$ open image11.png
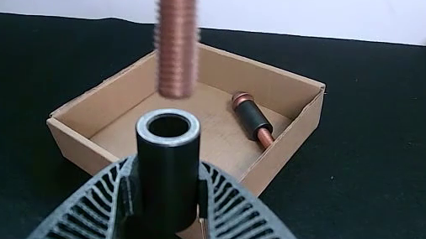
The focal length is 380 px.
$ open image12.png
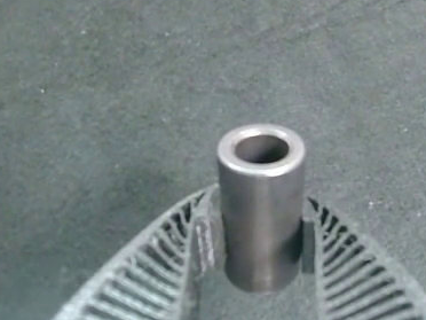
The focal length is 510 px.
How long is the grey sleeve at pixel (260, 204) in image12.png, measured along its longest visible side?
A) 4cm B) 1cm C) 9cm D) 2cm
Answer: A)
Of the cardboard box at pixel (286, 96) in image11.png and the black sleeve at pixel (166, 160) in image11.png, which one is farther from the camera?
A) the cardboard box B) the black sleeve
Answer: A)
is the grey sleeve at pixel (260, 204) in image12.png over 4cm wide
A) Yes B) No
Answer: B)
